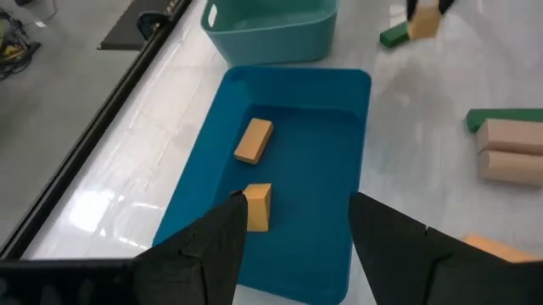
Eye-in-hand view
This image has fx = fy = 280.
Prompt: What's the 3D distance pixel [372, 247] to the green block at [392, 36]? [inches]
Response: 16 in

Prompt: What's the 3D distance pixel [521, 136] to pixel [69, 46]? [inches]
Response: 115 in

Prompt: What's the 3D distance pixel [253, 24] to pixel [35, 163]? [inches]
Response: 74 in

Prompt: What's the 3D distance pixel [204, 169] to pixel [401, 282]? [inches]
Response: 12 in

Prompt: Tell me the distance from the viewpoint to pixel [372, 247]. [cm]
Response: 8 cm

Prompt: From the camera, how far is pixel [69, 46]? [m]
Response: 2.26 m

